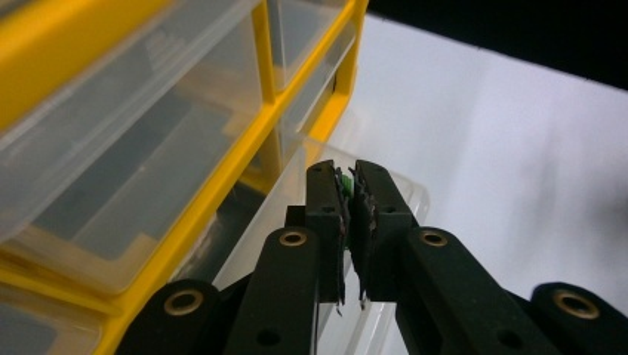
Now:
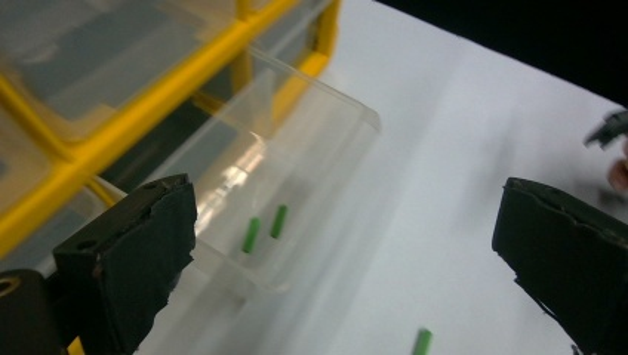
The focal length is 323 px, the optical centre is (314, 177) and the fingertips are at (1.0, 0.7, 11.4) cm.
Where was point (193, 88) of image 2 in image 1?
[229, 190]
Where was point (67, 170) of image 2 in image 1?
[116, 325]
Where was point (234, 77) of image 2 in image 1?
[264, 157]
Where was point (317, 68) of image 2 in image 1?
[340, 111]
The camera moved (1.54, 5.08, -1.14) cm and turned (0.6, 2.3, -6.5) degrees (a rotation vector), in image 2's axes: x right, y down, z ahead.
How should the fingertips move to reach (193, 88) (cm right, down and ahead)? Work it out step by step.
Match in image 1: (229, 190)
Lens distortion: small
Without the rotation = (229, 190) rotated by (-0.6, -2.3, 6.5) degrees = (214, 183)
Shift in y = 183 - 88 = 95 px
Pixels from centre = 183 - 177 = 6 px
Depth = (focal length * move down - pixels from centre * move ahead) / shift = (323 * 5.08 - 6 * (-1.14)) / 95 = (1640.84 - (-6.84)) / 95 = 1647.68 / 95 = 17.3 cm
Right of the camera = (x - centre x) * depth / focal length = (193 - 314) * 17.3 / 323 = -6.5 cm
Down from the camera = (y - centre y) * depth / focal length = (88 - 177) * 17.3 / 323 = -4.8 cm
Offset = (right, down, depth) - fingertips = (-6.5, -4.8, 17.3) - (1.0, 0.7, 11.4) = (-7.5, -5.5, 5.9) cm
Between the fingers? no
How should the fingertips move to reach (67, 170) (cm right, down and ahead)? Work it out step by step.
Match in image 1: (116, 325)
Lens distortion: small
Without the rotation = (116, 325) rotated by (-0.6, -2.3, 6.5) degrees = (80, 308)
Shift in y = 308 - 170 = 138 px
Pixels from centre = 308 - 177 = 131 px
Depth = (focal length * move down - pixels from centre * move ahead) / shift = (323 * 5.08 - 131 * (-1.14)) / 138 = (1640.84 - (-149.34)) / 138 = 1790.18 / 138 = 13.0 cm
Right of the camera: about -10.1 cm
Down from the camera: about -0.3 cm
Offset = (right, down, depth) - fingertips = (-10.1, -0.3, 13.0) - (1.0, 0.7, 11.4) = (-11.1, -1.0, 1.6) cm
Between the fingers? no
